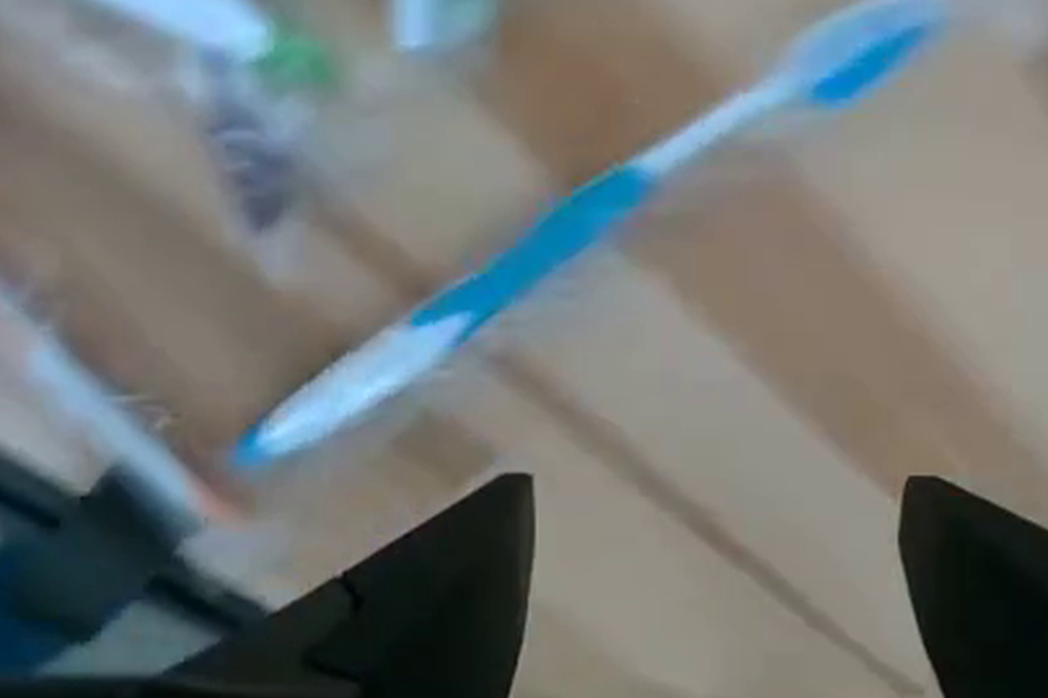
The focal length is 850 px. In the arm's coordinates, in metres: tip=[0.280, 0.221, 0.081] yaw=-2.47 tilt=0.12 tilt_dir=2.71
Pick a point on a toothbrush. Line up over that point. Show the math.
Toothbrush: at (850, 52)
Going straight down, the gripper lands at: (662, 262)
Gap right in the picture ≈ 0.038 m
Gap up in the picture ≈ 0.046 m
Picture right, in the arm's axes = (cos(yaw), sin(yaw)) = (cos(-2.47), sin(-2.47)) = (-0.783, -0.622)
Picture up, in the arm's axes = (-sin(yaw), cos(yaw)) = (0.622, -0.783)
Move = gap right * picture right + gap up * picture up = 0.038 * (-0.783, -0.622) + 0.046 * (0.622, -0.783) = (-0.001, -0.060) m
New position = tip + move = (0.280, 0.221) + (-0.001, -0.060) = (0.279, 0.161) m
Distance to move = sqrt((-0.001)^2 + (-0.060)^2) = 0.060 m
Already lined up (within 0.02 m)? 0.060 >= 0.02, so no
